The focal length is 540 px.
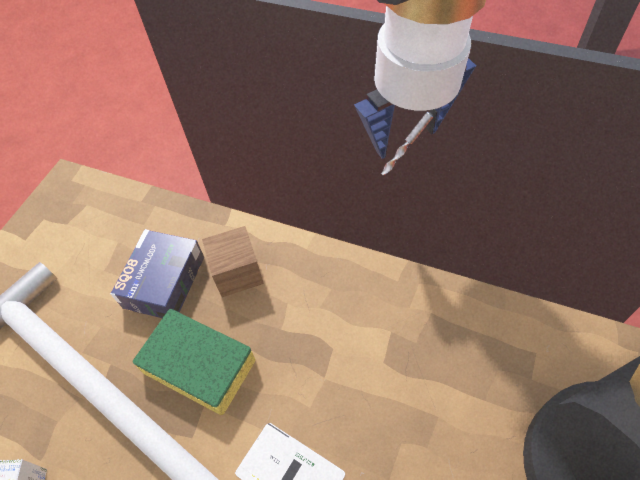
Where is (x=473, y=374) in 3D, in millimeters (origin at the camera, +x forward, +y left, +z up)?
(523, -150, -131)

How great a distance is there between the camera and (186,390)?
0.498 m

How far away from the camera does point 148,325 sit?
1.878 ft

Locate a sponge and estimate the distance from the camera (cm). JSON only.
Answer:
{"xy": [195, 361], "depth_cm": 51.3}

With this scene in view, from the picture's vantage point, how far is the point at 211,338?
52.5cm

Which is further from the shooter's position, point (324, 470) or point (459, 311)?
point (459, 311)

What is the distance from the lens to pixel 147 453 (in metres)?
0.481

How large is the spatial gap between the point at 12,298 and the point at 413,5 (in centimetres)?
49.5

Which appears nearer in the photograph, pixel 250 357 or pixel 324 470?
pixel 324 470

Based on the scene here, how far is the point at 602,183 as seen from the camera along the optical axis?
73.3cm

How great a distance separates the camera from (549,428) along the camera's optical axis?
458 millimetres

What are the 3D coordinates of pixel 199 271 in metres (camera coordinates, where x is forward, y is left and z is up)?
(0.606, 0.136, -0.036)

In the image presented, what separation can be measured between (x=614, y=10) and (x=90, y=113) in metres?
1.491

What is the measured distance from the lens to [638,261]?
0.831 metres

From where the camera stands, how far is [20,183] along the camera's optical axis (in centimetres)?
151.7

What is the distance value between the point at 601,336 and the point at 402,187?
0.431 meters

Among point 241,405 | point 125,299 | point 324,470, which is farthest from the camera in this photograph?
point 125,299

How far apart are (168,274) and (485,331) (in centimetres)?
33.3

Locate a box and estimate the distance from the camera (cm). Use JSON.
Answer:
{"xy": [158, 274], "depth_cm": 56.3}
